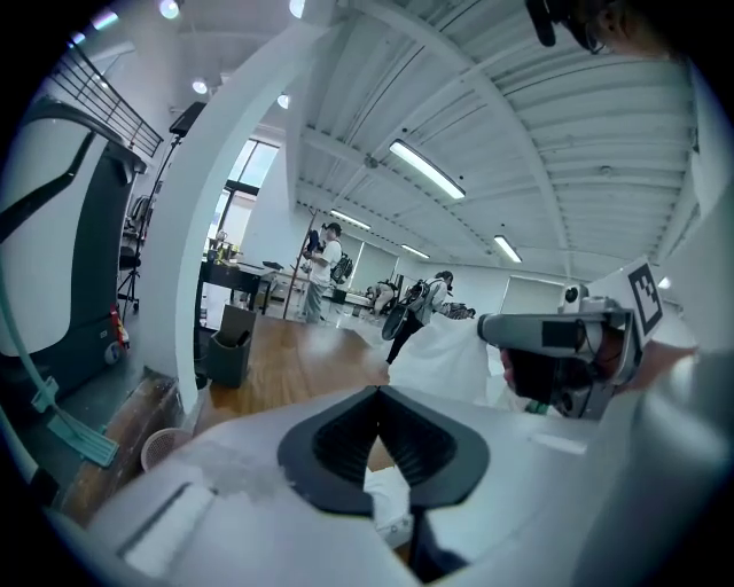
the spot at (312, 194) range from camera (m) = 3.66
shallower of the spot at (525, 295) and the spot at (337, 175) = spot at (337, 175)
the spot at (321, 139) depth (from camera) (m) = 1.86
3D dist the spot at (525, 295) to the spot at (312, 194) (m) = 5.71
the spot at (523, 275) depth value (m) = 3.54
depth to the spot at (329, 143) (m) = 1.92
the spot at (231, 202) depth (m) = 4.16
